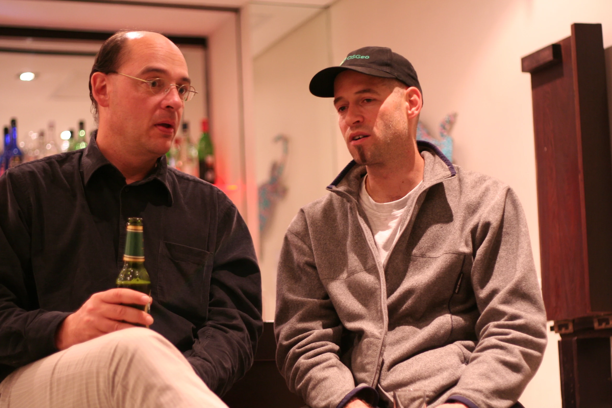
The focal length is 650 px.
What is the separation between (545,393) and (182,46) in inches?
131

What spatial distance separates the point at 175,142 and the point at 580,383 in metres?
3.00

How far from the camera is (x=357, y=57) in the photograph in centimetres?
198

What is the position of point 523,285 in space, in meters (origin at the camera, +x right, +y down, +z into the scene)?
(0.56, 0.21, 1.69)

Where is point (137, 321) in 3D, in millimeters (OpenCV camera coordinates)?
(-354, 247, 1369)

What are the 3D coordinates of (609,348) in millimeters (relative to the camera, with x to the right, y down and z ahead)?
(1120, 533, 2408)

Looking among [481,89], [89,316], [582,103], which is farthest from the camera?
[481,89]

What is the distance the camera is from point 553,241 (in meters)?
2.50

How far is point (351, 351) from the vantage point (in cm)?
187

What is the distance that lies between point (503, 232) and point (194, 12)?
3.12 m

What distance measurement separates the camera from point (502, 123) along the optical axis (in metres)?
3.04

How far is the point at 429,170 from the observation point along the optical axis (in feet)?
6.39

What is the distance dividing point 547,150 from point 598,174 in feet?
0.79

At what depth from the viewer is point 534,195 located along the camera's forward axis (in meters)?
2.83

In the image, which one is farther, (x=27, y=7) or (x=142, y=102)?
(x=27, y=7)

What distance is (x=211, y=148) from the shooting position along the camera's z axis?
4.65m

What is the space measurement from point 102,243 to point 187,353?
0.36 m

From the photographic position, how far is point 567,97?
2453mm

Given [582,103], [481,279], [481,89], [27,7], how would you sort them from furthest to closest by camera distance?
[27,7] → [481,89] → [582,103] → [481,279]

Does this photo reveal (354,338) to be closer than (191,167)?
Yes

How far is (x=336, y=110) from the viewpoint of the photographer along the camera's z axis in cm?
207

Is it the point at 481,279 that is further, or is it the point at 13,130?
the point at 13,130

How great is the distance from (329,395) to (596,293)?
1152 mm
